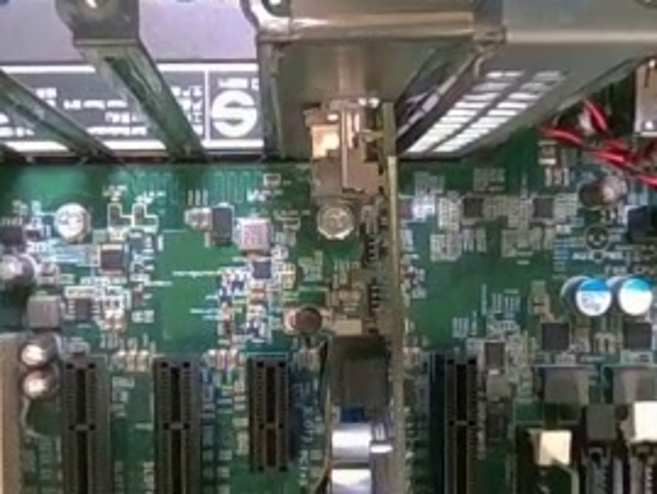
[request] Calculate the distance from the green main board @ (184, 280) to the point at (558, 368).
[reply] 8.6 centimetres.
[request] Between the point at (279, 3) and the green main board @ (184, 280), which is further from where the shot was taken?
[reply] The green main board @ (184, 280).
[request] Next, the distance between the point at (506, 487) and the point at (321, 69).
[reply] 12.7 centimetres.
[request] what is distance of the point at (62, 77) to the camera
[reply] 13.3 centimetres.
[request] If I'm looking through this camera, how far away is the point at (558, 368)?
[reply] 21.7 centimetres.
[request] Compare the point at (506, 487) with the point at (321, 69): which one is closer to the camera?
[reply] The point at (321, 69).
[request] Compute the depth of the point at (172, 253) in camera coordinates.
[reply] 21.4 centimetres.
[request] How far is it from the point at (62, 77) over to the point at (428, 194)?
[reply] 10.4 centimetres.
